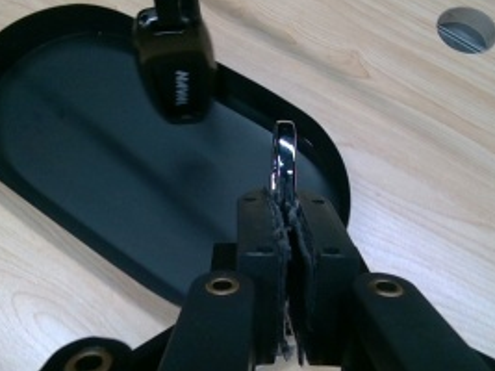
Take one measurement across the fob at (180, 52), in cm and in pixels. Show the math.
Real size ≈ 3.7 cm
Opposite edges: (140, 63), (210, 45)
Apparent size = √((210 − 140)² + (63 − 45)²) = 72 px
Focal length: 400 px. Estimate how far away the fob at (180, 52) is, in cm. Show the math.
Distance = focal length × real size ÷ apparent size = 400 × 3.7 ÷ 72 = 20.6 cm
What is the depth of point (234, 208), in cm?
28.1
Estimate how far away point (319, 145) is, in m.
0.28
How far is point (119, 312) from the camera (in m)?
0.26
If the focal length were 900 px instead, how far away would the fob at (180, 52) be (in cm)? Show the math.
Distance = focal length × real size ÷ apparent size = 900 × 3.7 ÷ 72 = 46.2 cm
